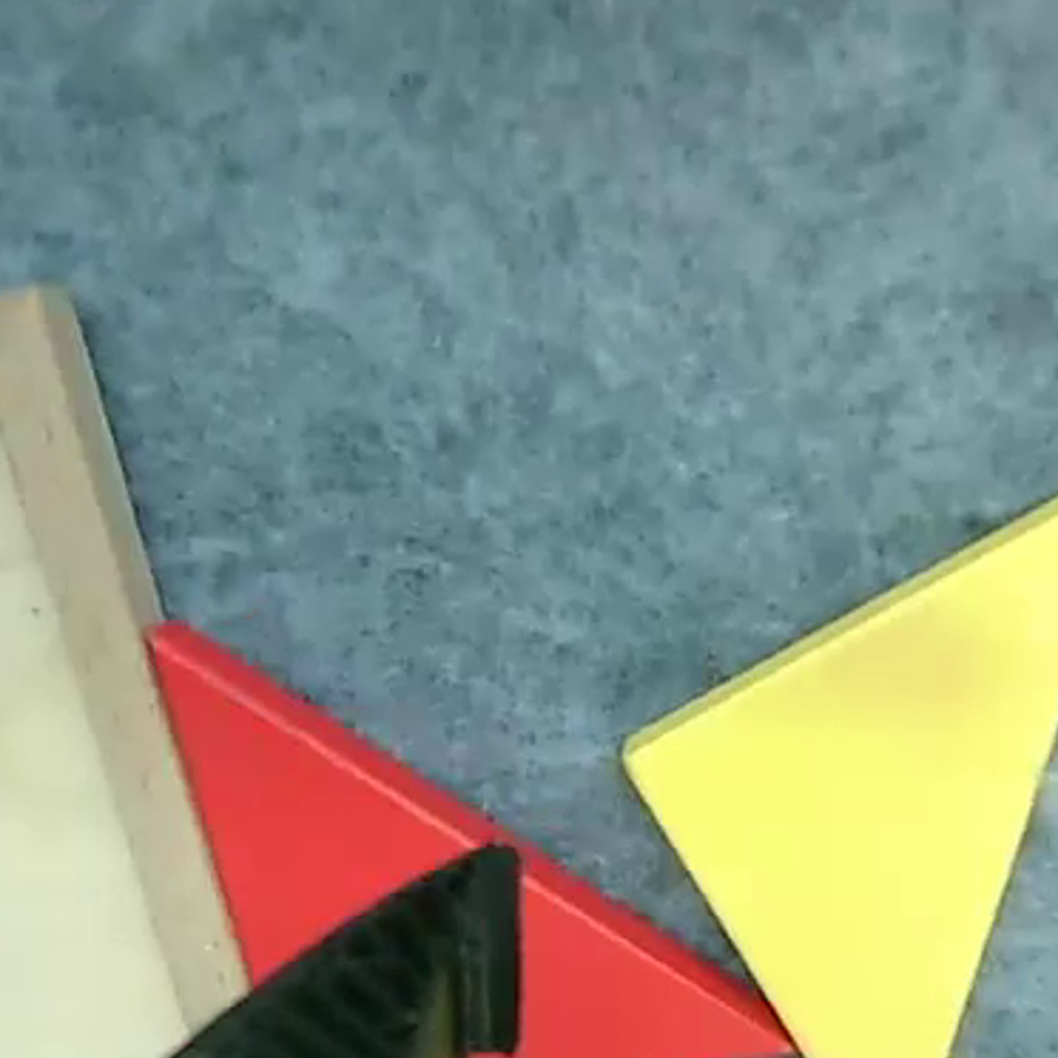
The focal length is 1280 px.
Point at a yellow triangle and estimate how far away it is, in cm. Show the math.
Position in the image: (840, 797)
Endpoints: (676, 713), (1021, 830)
Size in the image = sqrt((1021 - 676)**2 + (830 - 713)**2) = 364 px
Real size ~ 4.4 cm
Distance from the camera = focal length * real size / size in the image = 1280 * 4.4 / 364 = 15.5 cm
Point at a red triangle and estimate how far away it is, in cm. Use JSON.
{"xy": [322, 826], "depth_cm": 16.0}
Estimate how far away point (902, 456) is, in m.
0.152
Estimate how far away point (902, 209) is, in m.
0.146
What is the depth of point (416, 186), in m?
0.150
